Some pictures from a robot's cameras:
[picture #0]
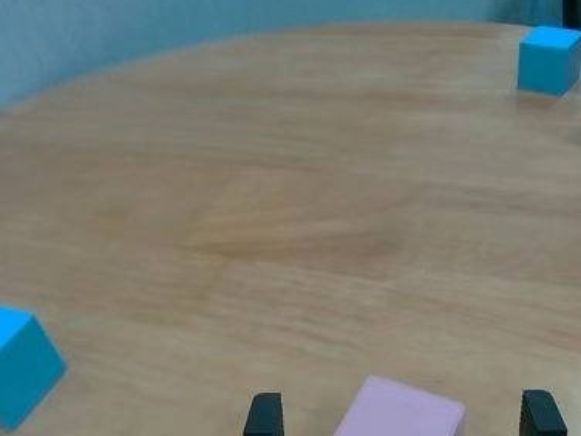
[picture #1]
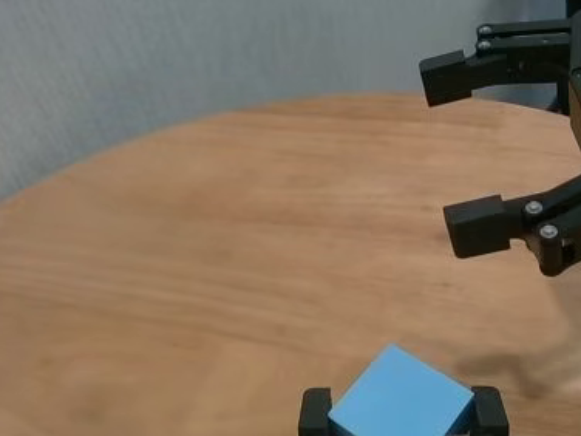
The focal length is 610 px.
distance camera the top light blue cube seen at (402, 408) about 15.3 cm
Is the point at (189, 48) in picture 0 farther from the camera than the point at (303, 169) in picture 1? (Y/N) Y
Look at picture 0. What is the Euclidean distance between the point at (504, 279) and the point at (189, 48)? about 36.2 cm
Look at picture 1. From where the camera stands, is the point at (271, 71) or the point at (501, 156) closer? the point at (501, 156)
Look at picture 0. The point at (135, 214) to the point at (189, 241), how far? about 4.4 cm
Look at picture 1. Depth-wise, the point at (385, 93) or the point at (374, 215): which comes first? the point at (374, 215)
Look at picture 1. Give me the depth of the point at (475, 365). about 27.0 cm
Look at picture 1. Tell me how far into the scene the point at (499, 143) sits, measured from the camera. about 38.4 cm
